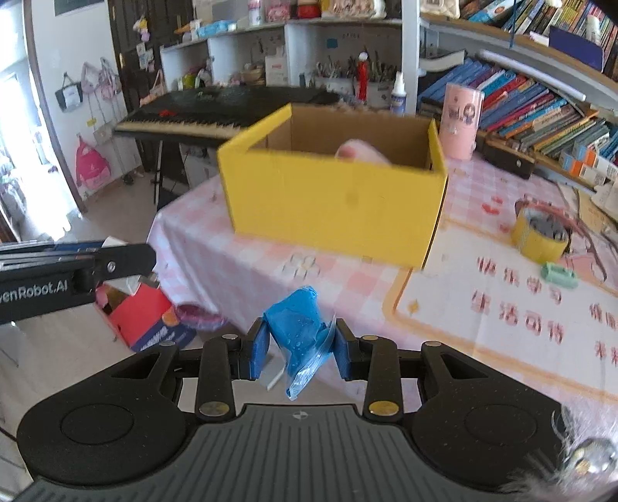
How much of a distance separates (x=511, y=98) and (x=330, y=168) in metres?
0.634

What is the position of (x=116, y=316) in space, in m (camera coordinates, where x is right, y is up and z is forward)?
(-0.601, -0.201, 0.805)

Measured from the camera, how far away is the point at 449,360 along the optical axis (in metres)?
0.078

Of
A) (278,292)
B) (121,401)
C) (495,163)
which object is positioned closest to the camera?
(121,401)

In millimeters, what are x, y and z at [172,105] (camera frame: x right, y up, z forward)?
(-486, 584, 932)

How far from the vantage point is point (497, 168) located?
496mm

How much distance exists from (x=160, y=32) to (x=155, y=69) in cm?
29.0

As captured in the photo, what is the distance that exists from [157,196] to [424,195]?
51.89 inches

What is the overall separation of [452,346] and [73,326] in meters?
1.534

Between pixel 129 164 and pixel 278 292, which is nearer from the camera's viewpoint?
pixel 278 292

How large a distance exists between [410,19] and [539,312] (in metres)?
0.643

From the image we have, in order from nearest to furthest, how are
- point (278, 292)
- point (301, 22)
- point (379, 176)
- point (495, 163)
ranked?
point (379, 176) < point (278, 292) < point (495, 163) < point (301, 22)

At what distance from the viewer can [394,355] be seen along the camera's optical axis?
0.081m

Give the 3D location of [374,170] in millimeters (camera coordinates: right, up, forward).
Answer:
(67, 75, 240)

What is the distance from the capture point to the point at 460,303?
259 mm

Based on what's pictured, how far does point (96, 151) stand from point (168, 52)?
49.95 inches

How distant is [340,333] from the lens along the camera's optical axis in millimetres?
113

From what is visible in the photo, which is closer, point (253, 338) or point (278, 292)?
point (253, 338)

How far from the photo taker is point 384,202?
0.846 ft

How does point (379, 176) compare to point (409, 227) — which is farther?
point (409, 227)

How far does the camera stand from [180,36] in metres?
1.012

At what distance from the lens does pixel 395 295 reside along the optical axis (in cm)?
27.5

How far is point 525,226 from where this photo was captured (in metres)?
0.293
